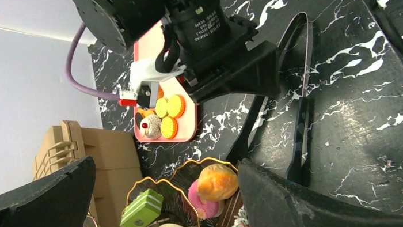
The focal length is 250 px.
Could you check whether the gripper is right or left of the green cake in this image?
Right.
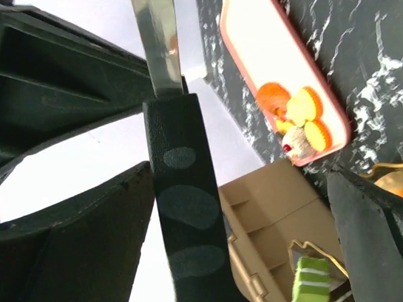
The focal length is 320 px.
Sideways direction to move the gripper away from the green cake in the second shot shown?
Left.
